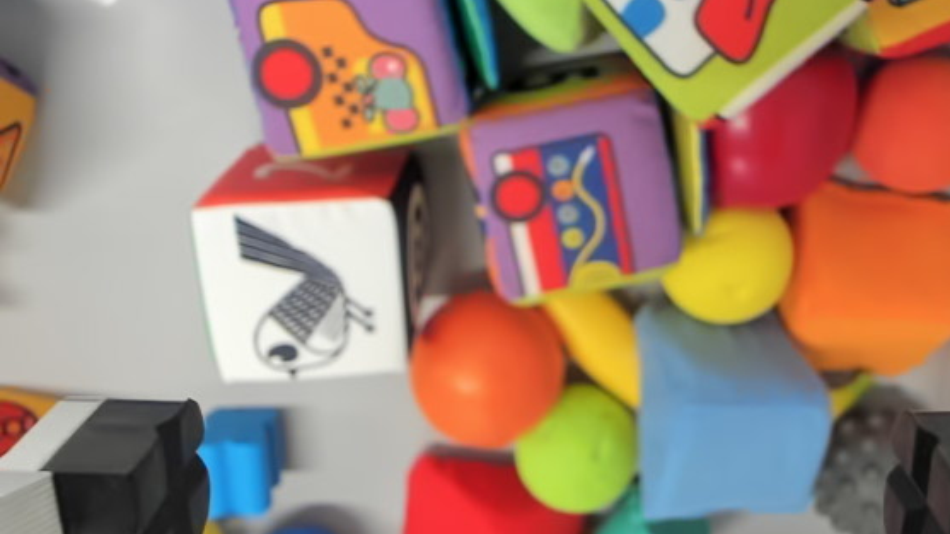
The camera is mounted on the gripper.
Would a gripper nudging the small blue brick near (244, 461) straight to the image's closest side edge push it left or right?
Left.
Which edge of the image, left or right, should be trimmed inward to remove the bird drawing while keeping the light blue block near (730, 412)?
Left.
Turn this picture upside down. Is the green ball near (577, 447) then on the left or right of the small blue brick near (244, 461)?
Left.
